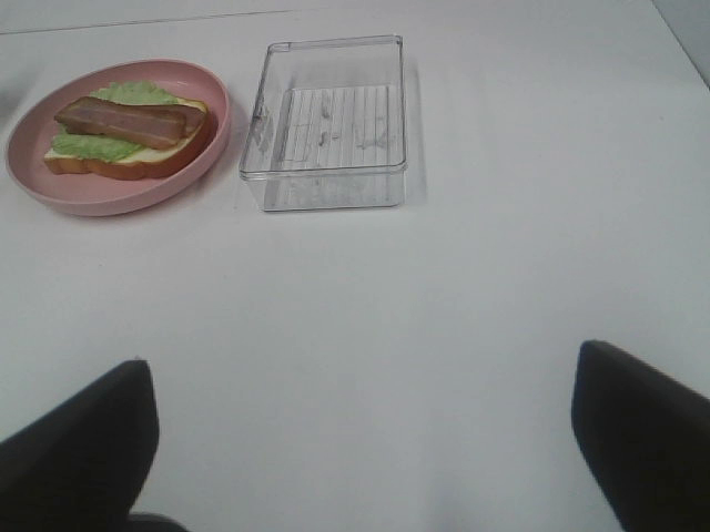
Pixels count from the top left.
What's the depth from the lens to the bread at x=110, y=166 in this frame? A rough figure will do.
Around 49 centimetres.
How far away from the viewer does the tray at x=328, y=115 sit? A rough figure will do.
Depth: 54 centimetres.
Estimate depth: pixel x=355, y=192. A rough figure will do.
I'd estimate 45 centimetres.
